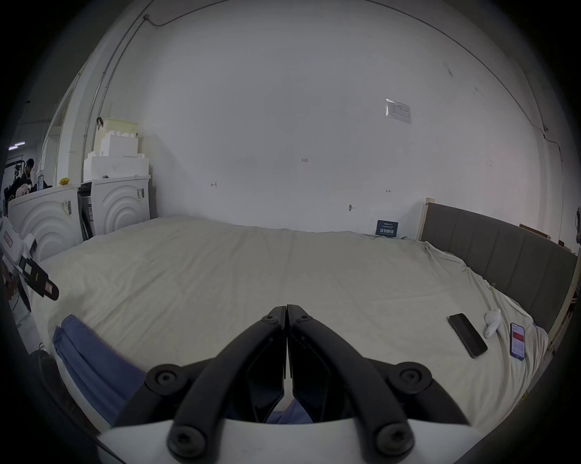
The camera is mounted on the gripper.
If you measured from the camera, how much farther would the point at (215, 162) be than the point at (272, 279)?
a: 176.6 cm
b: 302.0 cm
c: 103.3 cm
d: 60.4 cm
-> d
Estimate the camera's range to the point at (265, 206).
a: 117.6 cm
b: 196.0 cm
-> a
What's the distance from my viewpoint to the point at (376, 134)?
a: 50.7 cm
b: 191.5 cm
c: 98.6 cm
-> c
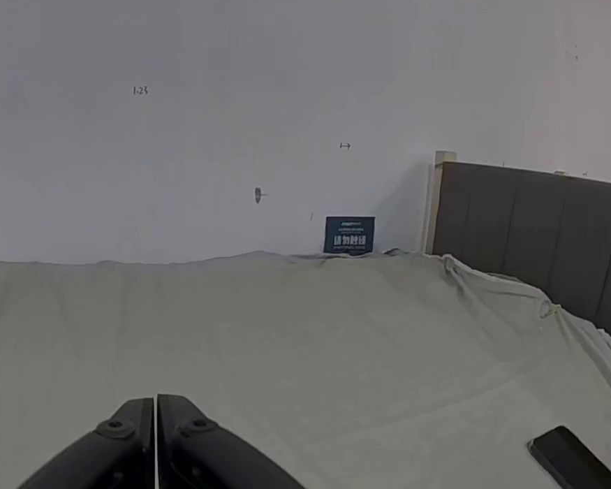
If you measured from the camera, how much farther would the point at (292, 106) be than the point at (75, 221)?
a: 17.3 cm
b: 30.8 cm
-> a
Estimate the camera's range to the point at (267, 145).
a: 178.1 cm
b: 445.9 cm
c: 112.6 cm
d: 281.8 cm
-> c
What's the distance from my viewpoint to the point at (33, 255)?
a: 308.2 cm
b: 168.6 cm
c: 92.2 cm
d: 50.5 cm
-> c
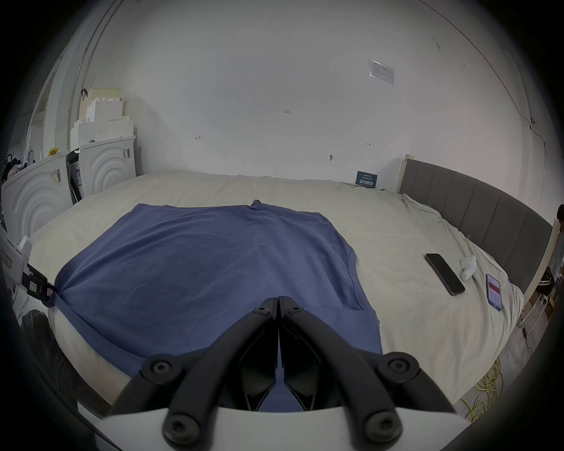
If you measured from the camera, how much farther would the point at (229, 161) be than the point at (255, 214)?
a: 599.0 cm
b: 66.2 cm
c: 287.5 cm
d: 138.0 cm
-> b
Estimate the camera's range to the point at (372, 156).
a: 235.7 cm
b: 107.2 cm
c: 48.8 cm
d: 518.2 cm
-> b
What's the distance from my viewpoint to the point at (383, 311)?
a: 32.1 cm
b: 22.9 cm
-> b
